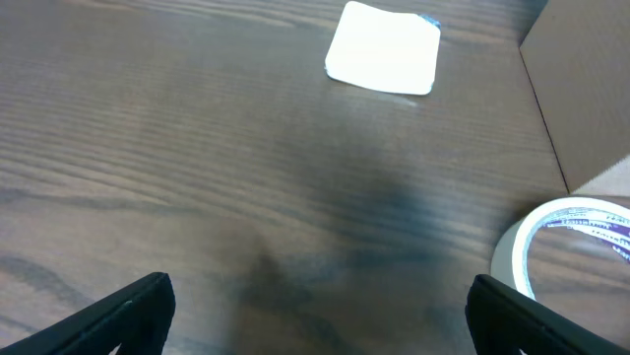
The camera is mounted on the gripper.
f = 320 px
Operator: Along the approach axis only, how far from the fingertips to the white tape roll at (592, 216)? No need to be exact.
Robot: 0.07 m
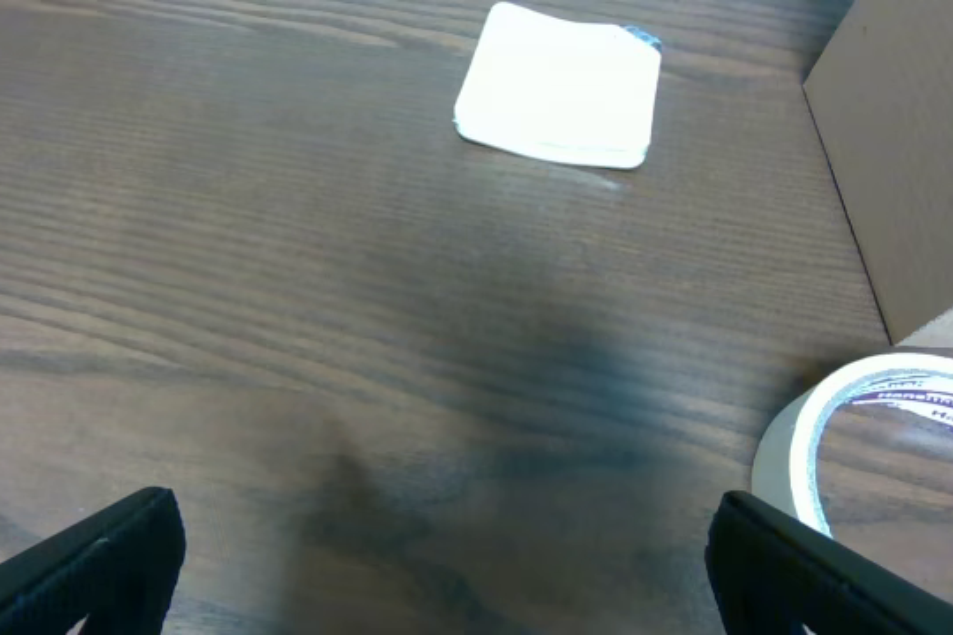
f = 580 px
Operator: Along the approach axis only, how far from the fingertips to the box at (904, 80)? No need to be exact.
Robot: 0.14 m
